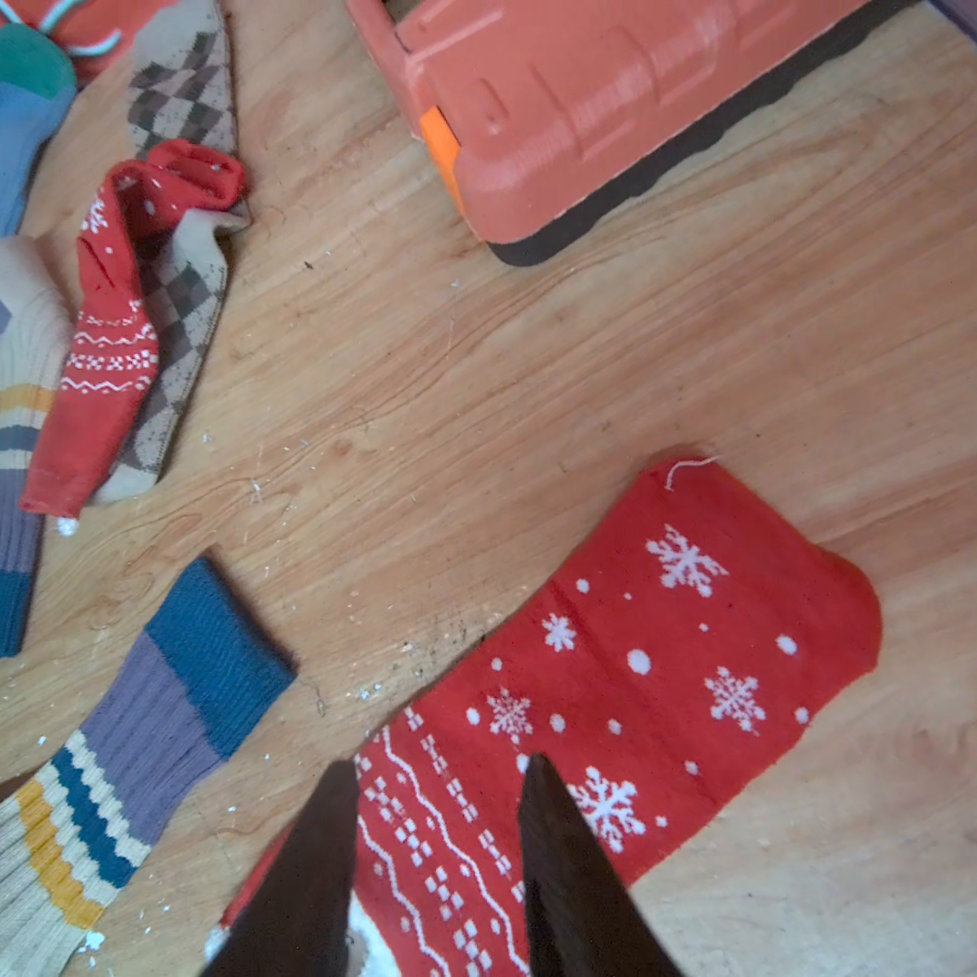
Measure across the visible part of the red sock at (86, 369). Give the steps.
True size ≈ 20.6 cm
Edges: (22, 507), (192, 144)
Size in pixels = √((192 − 22)² + (507 − 144)²) = 401 px
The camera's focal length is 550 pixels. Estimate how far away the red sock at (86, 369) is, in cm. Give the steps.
Depth = focal length × true size / size in pixels = 550 × 20.6 / 401 = 28.3 cm
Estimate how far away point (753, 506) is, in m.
0.176
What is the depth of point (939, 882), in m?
0.145
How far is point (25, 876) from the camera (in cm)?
25.3
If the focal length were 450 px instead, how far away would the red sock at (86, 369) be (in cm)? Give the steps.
Depth = focal length × true size / size in pixels = 450 × 20.6 / 401 = 23.1 cm
